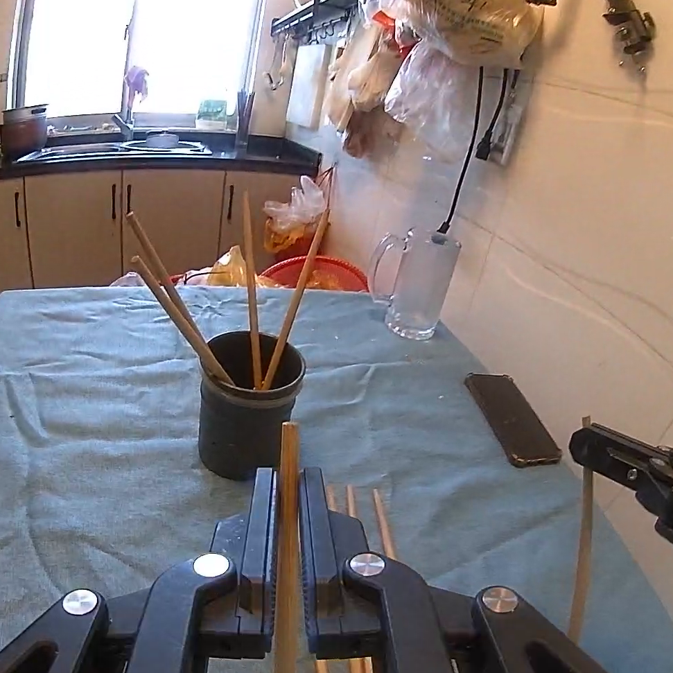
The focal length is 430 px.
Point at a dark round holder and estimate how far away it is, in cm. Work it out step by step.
Location: (240, 420)
Edge pixels: (201, 396), (289, 417)
Size in the image = sqrt((289 - 201)**2 + (417 - 396)**2) = 90 px
Real size ~ 6.9 cm
Distance from the camera = focal length * real size / size in the image = 430 * 6.9 / 90 = 33.0 cm
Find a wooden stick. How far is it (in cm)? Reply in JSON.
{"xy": [186, 329], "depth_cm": 27.3}
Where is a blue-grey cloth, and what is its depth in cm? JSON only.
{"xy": [55, 473], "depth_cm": 31.6}
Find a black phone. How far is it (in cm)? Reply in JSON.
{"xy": [529, 445], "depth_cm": 43.5}
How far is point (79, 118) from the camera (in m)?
1.587
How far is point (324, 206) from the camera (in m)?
1.286
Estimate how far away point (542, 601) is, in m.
0.275
